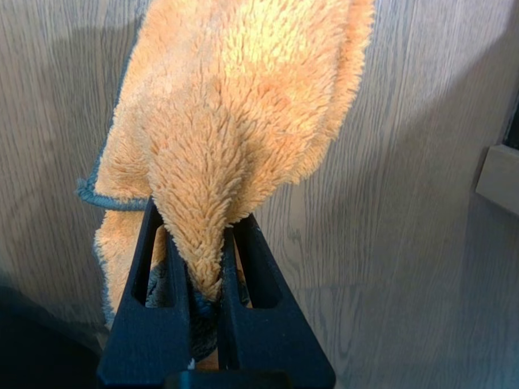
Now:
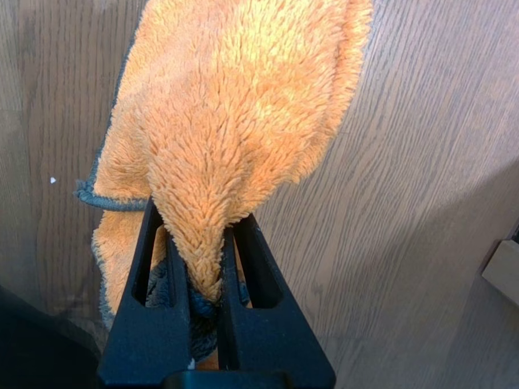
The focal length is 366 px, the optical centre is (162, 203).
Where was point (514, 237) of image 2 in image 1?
[504, 140]
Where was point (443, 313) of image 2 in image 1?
[442, 243]
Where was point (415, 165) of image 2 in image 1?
[370, 77]
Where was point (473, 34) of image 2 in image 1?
out of view
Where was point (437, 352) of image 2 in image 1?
[446, 288]
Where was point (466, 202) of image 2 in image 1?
[439, 110]
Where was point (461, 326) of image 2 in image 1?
[467, 254]
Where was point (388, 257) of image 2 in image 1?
[364, 188]
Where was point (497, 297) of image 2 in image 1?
[501, 214]
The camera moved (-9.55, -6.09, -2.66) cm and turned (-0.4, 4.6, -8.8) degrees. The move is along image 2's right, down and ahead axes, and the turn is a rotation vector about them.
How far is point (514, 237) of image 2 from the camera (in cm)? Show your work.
In image 1: (504, 140)
Lens distortion: too large to triangulate
Depth ≈ 46.6 cm
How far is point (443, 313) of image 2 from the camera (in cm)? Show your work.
In image 1: (442, 243)
Lens distortion: too large to triangulate
Depth ≈ 53.0 cm
